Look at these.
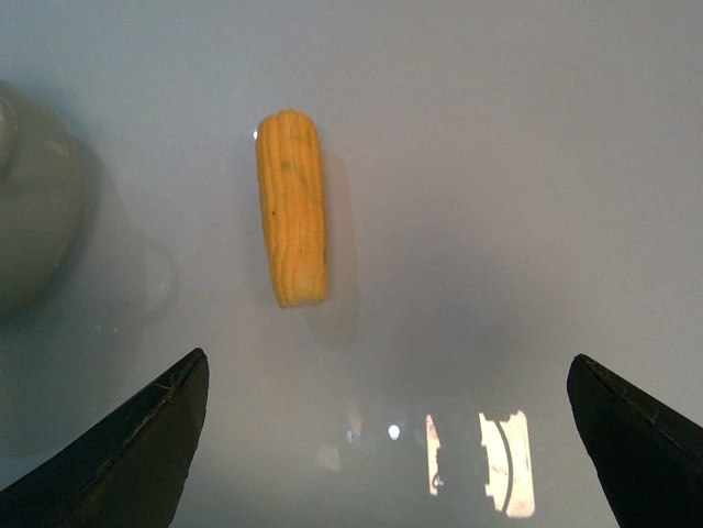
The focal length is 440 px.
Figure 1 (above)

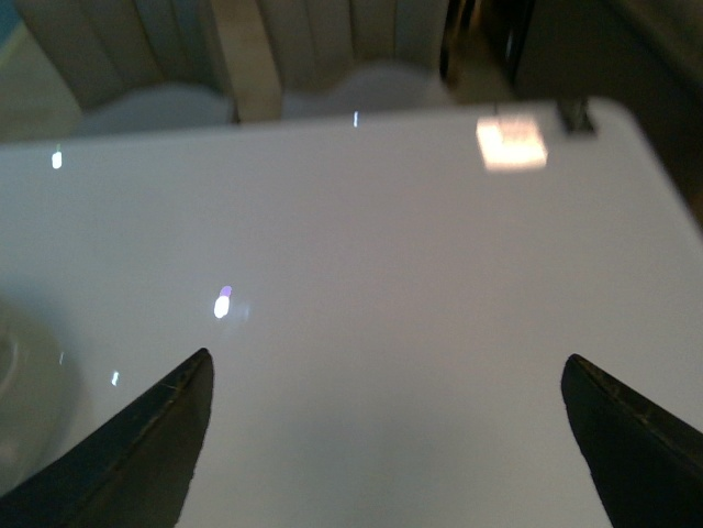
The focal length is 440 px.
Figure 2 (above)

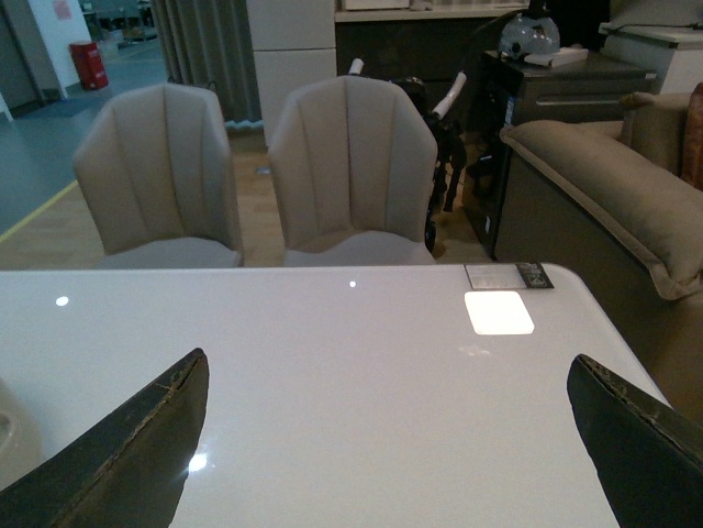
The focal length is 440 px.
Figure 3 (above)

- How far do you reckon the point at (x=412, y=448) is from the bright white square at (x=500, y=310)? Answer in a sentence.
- It's about 29.7 cm.
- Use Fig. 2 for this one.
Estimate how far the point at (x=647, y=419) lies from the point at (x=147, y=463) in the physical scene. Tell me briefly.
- About 8.6 cm.
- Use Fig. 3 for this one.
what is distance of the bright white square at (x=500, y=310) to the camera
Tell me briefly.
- 68.8 cm, roughly.
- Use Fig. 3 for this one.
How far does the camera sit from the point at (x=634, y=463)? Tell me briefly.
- 7.9 cm or so.
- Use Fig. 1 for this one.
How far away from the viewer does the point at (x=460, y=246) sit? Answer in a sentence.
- It's about 34.8 cm away.
